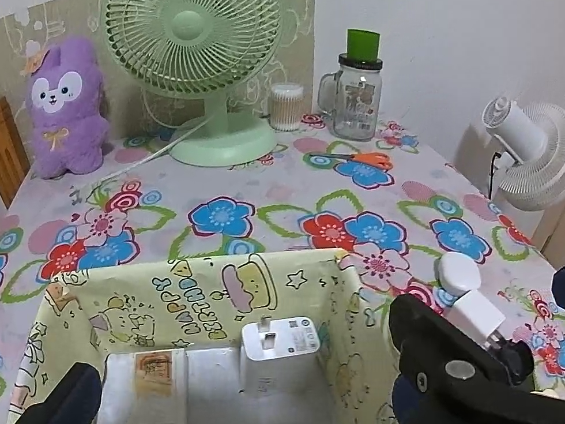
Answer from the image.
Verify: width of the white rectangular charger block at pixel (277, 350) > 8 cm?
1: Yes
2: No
2
